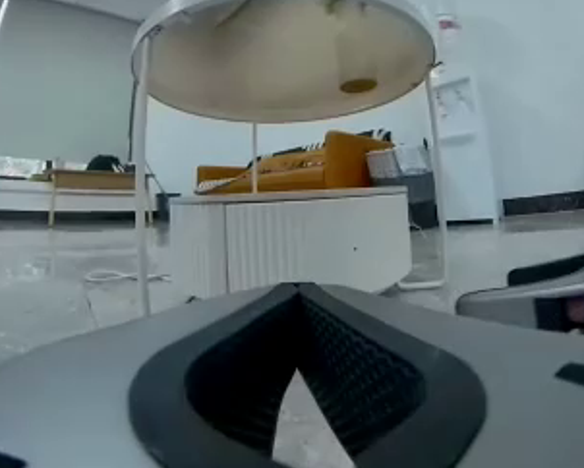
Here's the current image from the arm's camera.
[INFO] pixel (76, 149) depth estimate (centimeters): 268
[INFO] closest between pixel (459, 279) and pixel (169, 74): pixel (169, 74)
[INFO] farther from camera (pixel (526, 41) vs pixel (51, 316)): pixel (526, 41)
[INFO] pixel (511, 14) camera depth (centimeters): 115
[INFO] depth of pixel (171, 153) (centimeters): 325
